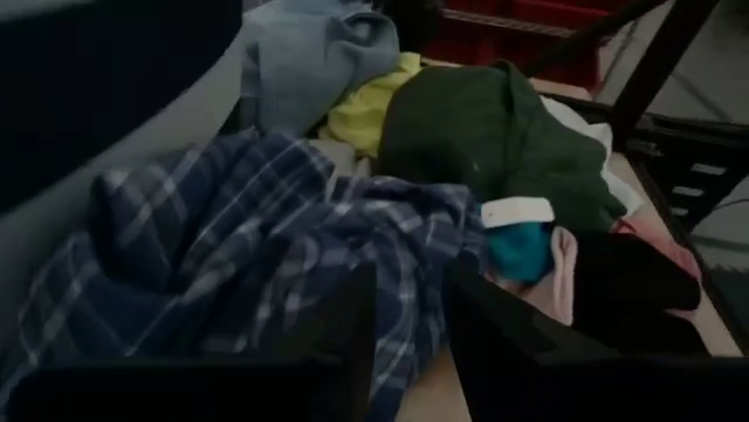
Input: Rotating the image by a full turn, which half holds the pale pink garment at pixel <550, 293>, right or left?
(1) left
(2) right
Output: 2
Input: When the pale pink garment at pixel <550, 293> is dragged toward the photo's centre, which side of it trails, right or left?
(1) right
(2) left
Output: 1
